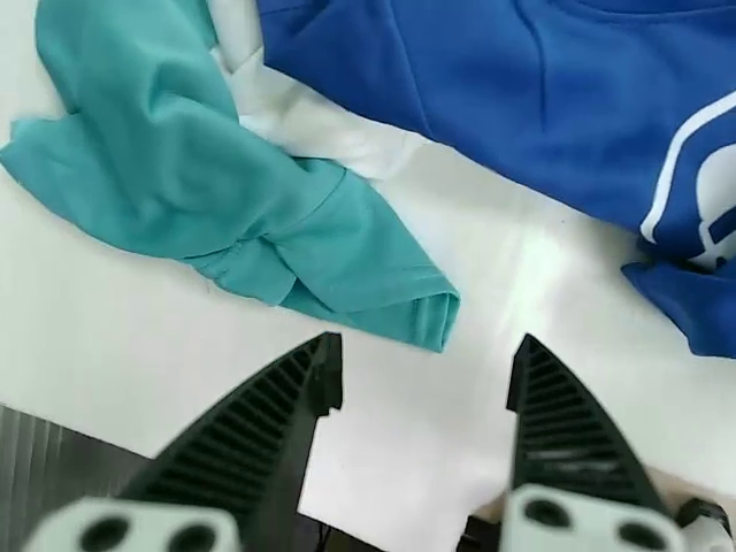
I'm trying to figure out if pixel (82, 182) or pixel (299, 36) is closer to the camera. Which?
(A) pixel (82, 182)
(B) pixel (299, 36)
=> B
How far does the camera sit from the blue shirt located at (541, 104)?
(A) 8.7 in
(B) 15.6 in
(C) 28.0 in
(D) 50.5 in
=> A
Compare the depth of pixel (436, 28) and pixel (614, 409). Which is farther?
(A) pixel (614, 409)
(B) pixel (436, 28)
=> A
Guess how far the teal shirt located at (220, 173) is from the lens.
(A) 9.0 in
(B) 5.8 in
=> A
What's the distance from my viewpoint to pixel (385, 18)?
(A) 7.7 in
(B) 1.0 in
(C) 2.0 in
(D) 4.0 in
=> A
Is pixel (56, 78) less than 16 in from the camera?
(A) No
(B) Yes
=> B
